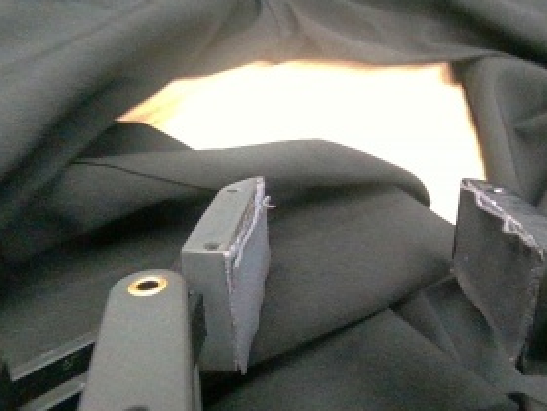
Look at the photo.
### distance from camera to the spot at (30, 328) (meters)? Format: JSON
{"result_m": 0.115}

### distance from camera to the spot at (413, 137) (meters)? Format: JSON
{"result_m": 0.179}

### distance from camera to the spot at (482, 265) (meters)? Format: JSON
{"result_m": 0.094}

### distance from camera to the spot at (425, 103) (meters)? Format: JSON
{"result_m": 0.187}

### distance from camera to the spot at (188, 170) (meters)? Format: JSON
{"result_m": 0.152}

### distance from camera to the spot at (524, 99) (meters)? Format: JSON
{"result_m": 0.205}

